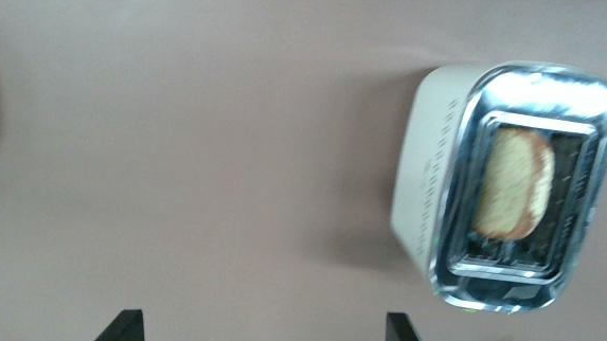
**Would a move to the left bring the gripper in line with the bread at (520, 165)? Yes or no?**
no

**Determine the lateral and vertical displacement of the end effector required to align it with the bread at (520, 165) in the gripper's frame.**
The in-plane displacement from the gripper axis to the bread at (520, 165) amounts to 224 mm right and 40 mm up.

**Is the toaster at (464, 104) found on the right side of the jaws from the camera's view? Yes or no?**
yes

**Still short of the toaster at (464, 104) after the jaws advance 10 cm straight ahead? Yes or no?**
yes

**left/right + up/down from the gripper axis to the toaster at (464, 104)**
Aligning the claw with the toaster at (464, 104) in gripper coordinates takes 169 mm right and 97 mm up.

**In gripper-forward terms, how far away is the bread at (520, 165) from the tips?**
The approach depth from the fingertips to the bread at (520, 165) is about 223 mm.

